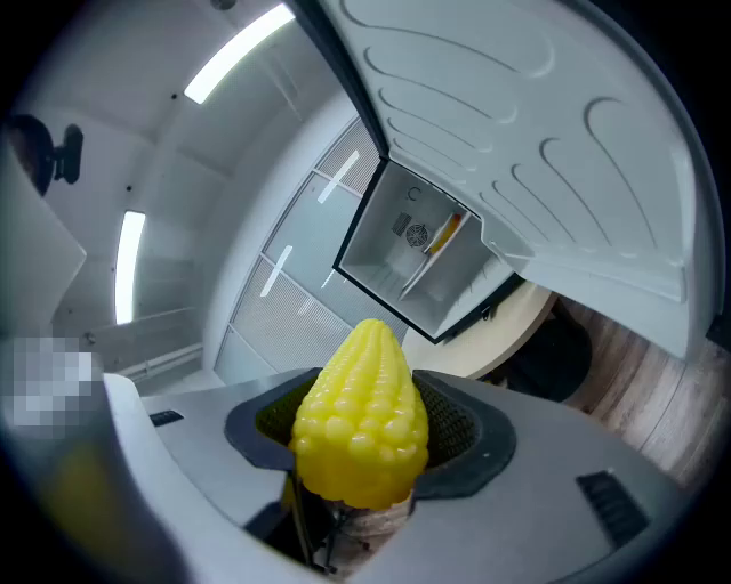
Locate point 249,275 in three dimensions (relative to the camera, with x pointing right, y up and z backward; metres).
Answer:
(-1.399, 0.142, -1.848)

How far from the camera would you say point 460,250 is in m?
0.569

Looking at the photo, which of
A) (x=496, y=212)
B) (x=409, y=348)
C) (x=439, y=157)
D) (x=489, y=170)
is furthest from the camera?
(x=409, y=348)

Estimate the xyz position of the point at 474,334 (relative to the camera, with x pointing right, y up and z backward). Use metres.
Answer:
(0.311, -0.136, -0.437)

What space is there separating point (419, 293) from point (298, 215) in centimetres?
160.2

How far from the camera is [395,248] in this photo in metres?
0.683

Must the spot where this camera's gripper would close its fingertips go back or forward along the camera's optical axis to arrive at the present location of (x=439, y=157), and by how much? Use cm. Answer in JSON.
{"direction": "forward", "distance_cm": 11.6}

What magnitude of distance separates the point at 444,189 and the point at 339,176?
5.519 ft

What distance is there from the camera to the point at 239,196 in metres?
1.804

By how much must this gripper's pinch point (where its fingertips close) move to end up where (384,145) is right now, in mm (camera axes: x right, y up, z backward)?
(43, 332, -175)

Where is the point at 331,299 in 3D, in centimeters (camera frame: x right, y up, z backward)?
(-33.6, -12.0, -167.9)

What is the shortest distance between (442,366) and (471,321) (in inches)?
6.68

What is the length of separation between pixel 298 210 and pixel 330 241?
52.6 cm

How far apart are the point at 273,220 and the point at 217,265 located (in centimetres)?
112.6

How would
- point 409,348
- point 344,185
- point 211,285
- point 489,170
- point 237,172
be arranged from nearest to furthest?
point 489,170 < point 409,348 < point 344,185 < point 237,172 < point 211,285

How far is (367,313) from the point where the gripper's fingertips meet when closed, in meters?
1.536

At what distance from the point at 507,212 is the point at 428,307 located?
453 millimetres

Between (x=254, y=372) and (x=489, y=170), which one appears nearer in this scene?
(x=489, y=170)

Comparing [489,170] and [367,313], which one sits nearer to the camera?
[489,170]

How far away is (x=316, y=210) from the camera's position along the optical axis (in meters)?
1.663

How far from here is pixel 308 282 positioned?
1712 mm

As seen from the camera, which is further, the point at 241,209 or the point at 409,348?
the point at 241,209

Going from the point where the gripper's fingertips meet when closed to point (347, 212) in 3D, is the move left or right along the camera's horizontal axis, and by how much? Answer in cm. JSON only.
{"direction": "left", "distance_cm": 17.1}

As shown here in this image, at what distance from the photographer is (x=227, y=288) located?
1.942 meters

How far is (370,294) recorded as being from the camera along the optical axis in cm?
58.2

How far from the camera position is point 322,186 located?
1638 mm

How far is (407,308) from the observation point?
57.9 cm
